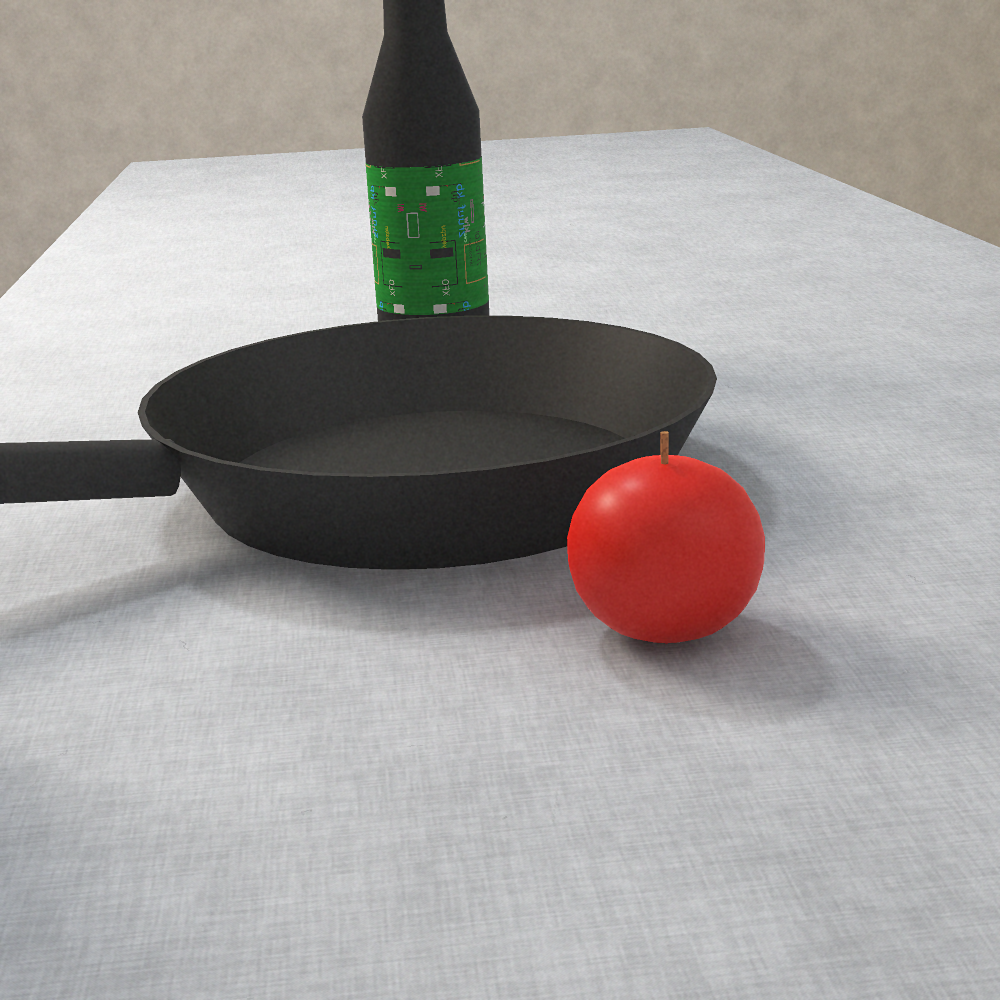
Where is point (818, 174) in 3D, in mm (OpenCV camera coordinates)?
(308, -315, 1425)

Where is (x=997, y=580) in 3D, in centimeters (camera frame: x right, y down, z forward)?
(17.3, 2.8, 51.2)

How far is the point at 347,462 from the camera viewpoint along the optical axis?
65.4 cm

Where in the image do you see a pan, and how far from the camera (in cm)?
(392, 425), 70.3 cm

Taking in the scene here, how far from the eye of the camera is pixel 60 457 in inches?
21.01

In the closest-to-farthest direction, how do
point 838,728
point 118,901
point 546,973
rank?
point 546,973 → point 118,901 → point 838,728

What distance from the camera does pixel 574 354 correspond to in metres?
0.706

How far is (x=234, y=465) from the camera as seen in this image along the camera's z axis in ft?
1.729

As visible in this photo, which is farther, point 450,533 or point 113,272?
point 113,272

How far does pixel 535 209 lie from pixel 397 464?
70.6 cm

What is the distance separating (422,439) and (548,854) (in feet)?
1.103

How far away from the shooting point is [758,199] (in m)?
1.301

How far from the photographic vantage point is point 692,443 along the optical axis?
2.196 ft

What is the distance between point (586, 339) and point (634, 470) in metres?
0.248

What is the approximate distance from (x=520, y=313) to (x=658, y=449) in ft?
1.276

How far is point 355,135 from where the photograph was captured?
310.7cm

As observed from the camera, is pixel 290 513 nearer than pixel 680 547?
No

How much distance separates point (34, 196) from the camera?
3128mm
